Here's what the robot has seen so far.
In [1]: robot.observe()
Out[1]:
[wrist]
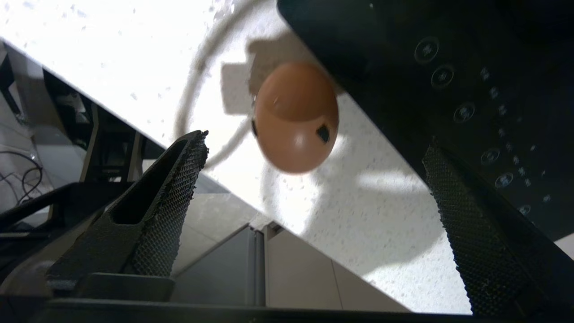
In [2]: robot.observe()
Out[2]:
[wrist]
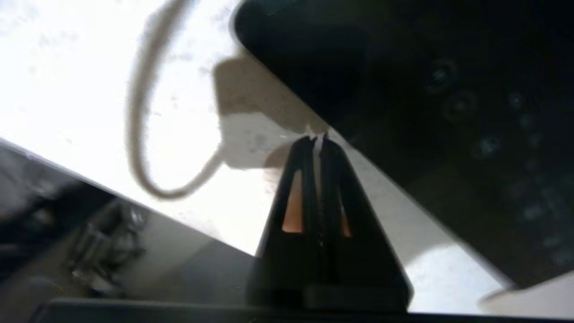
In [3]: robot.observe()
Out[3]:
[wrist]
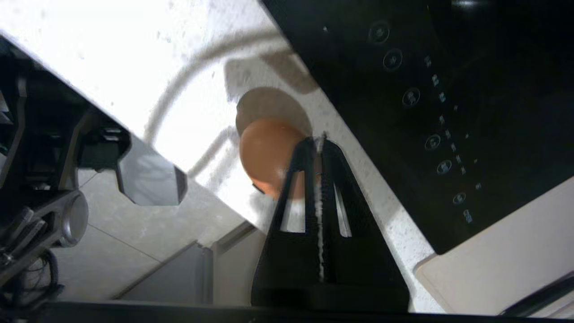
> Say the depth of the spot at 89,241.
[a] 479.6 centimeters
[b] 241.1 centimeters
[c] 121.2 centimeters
[c] 121.2 centimeters
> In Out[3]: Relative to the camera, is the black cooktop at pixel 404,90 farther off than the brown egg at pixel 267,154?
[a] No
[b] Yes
[b] Yes
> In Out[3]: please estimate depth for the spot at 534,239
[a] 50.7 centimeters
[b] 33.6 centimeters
[b] 33.6 centimeters
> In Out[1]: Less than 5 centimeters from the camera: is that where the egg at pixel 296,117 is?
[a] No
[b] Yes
[a] No
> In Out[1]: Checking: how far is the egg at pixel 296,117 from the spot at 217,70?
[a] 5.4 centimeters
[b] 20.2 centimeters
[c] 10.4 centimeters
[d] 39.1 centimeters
[a] 5.4 centimeters
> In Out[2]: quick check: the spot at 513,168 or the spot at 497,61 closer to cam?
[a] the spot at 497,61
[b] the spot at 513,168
[a] the spot at 497,61
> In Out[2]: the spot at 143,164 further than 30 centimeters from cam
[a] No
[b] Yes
[a] No
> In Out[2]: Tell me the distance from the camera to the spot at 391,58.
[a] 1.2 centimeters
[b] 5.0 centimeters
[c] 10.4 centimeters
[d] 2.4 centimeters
[c] 10.4 centimeters
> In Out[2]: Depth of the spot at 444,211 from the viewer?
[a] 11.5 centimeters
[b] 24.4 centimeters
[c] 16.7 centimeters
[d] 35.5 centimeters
[c] 16.7 centimeters
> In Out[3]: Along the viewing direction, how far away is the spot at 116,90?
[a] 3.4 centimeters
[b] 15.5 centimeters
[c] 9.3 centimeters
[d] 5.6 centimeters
[b] 15.5 centimeters
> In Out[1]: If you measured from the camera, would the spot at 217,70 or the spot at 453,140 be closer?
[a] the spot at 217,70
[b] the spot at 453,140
[a] the spot at 217,70
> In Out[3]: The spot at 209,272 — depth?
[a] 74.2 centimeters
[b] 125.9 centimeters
[b] 125.9 centimeters
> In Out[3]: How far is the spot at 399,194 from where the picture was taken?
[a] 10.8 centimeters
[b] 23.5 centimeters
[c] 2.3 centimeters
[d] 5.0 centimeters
[b] 23.5 centimeters
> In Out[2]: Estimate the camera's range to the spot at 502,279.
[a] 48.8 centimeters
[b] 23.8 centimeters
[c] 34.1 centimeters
[b] 23.8 centimeters
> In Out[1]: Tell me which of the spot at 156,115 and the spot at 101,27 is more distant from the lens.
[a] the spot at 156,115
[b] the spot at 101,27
[a] the spot at 156,115
